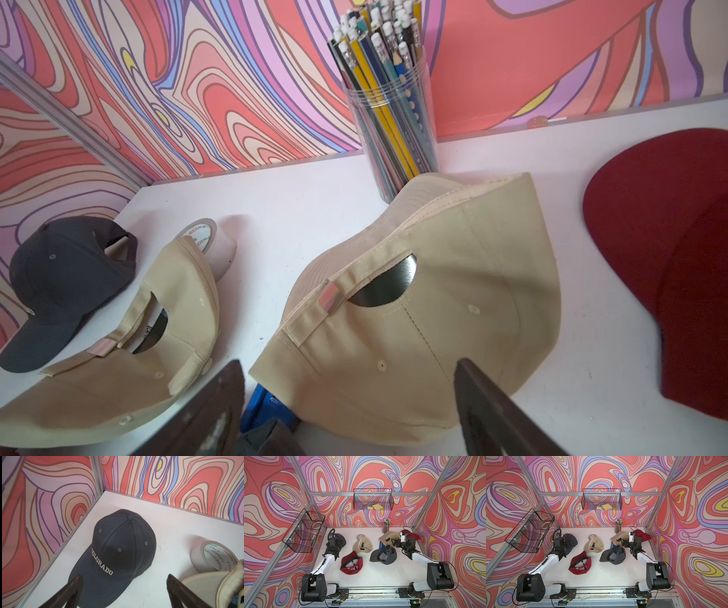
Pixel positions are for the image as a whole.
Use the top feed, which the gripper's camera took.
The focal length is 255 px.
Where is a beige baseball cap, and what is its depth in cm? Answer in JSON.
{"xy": [414, 316], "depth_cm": 23.0}
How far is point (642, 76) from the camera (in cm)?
29.5
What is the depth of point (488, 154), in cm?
34.1
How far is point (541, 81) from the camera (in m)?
0.33
